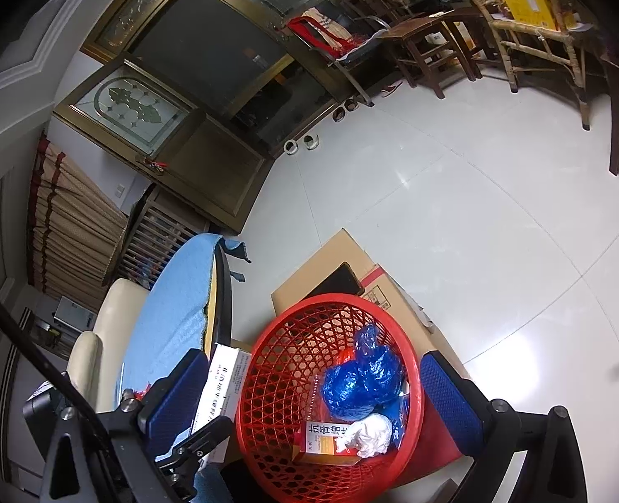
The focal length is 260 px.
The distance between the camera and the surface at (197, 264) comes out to 53.1 cm.
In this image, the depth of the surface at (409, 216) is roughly 101.5 cm.
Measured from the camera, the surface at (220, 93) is 205.6 cm away.
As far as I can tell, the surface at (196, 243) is 63.6 cm from the camera.
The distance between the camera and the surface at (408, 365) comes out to 18.3 cm.
